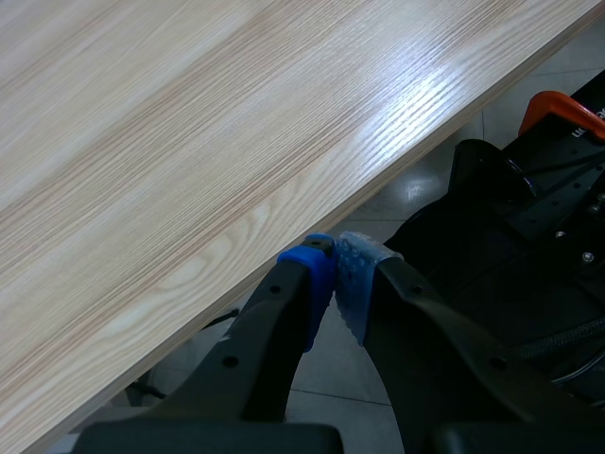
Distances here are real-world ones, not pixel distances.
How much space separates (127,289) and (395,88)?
0.711 feet

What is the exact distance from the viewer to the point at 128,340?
224 millimetres

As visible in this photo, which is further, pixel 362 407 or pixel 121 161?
pixel 362 407

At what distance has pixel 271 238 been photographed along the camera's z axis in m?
0.222

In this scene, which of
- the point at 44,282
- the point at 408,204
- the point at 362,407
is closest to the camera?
the point at 44,282

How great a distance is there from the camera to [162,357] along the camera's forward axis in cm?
22.6

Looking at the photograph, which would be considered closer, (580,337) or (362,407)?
(580,337)

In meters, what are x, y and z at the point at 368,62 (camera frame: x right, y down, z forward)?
(0.043, -0.118, 0.253)

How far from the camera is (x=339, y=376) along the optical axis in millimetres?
874

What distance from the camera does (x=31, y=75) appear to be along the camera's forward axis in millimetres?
399

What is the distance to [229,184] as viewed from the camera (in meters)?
0.248

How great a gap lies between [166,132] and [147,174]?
0.038 meters

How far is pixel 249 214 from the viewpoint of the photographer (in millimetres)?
234

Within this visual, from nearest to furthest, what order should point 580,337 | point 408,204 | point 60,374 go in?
point 60,374 < point 580,337 < point 408,204

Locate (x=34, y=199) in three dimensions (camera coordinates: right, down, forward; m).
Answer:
(-0.228, -0.030, 0.309)

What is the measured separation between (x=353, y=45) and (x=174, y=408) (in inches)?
10.58

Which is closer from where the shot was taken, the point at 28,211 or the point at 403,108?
the point at 403,108

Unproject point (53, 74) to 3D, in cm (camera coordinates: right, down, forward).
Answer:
(-26.5, -16.9, 38.6)

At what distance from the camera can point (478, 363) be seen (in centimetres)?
6.3

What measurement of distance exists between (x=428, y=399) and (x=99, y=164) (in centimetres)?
31.0

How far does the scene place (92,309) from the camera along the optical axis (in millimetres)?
242

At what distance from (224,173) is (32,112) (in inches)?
10.19

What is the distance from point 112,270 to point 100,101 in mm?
181
